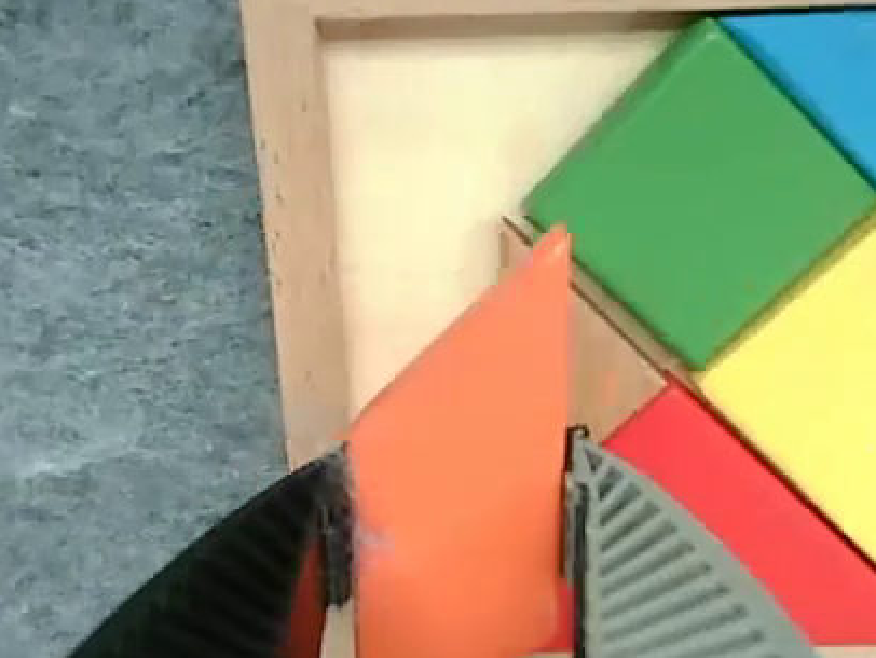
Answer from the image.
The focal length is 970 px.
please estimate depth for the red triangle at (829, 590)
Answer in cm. 16 cm.
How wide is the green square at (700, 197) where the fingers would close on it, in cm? Just about 3 cm.
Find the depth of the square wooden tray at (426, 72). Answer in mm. 136 mm or so.
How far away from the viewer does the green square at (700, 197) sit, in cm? The depth is 13 cm.
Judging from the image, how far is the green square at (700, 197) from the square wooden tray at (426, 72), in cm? The distance is about 4 cm.
